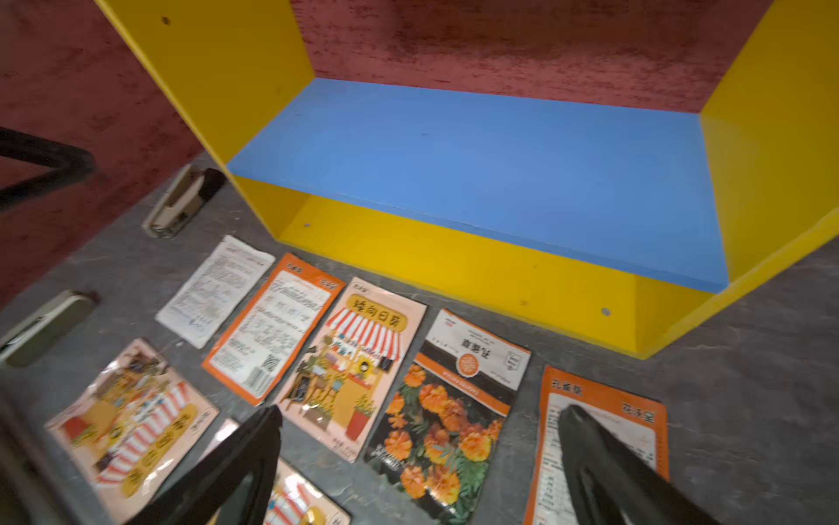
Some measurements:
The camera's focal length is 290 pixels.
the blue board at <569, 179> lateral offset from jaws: 0.142 m to the right
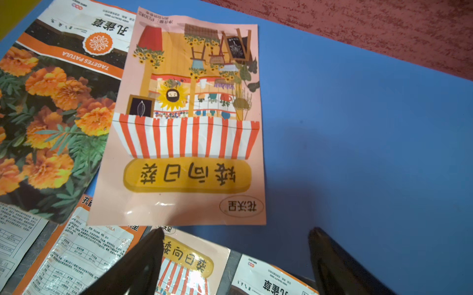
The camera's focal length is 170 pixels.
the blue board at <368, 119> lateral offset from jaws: 0.116 m to the right
